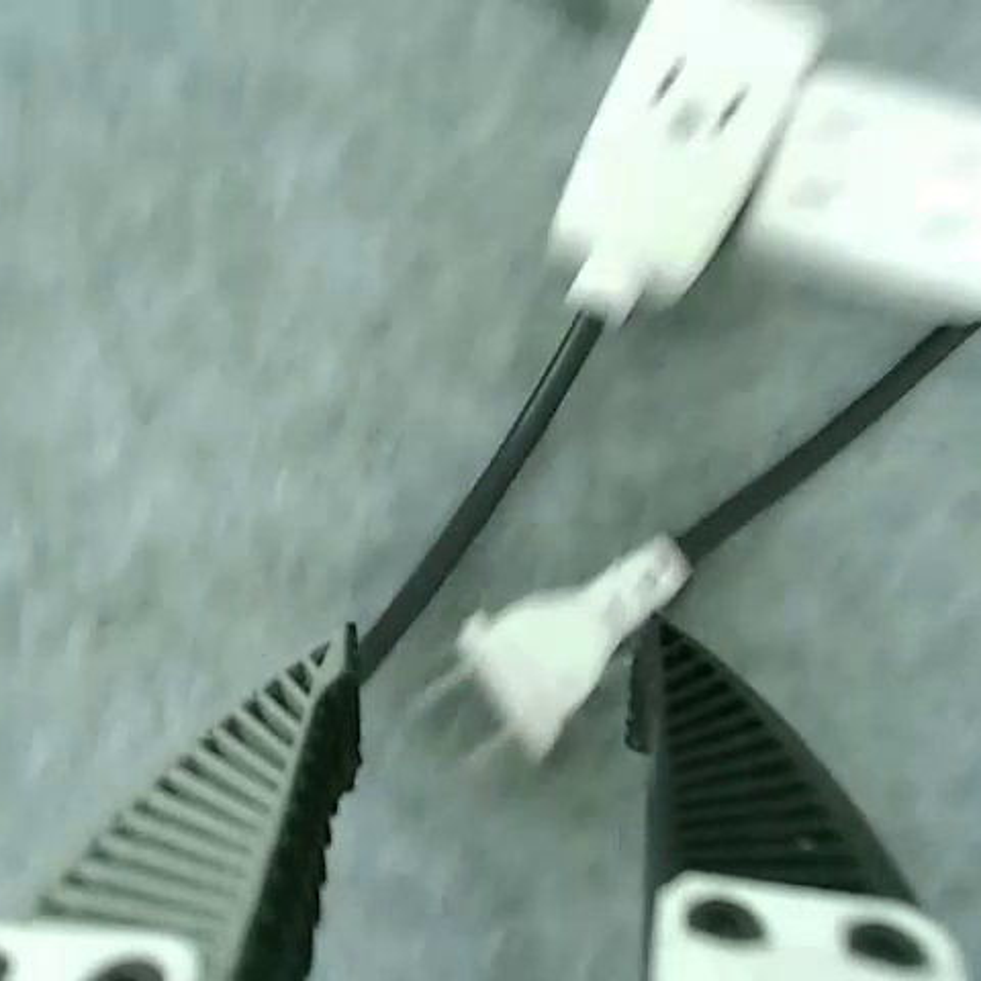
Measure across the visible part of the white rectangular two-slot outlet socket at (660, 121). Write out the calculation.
Physical size ≈ 3.1 cm
Endpoints: (605, 95), (760, 169)
Size in pixels = sqrt((760 - 605)^2 + (169 - 95)^2) = 172 px
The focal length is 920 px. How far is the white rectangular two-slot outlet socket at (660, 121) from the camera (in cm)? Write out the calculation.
Distance from the camera = focal length * physical size / size in pixels = 920 * 3.1 / 172 = 16.6 cm
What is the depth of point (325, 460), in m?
0.172
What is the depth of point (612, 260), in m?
0.168
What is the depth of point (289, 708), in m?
0.109
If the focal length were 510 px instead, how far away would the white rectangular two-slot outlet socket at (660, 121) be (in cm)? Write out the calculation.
Distance from the camera = focal length * physical size / size in pixels = 510 * 3.1 / 172 = 9.2 cm
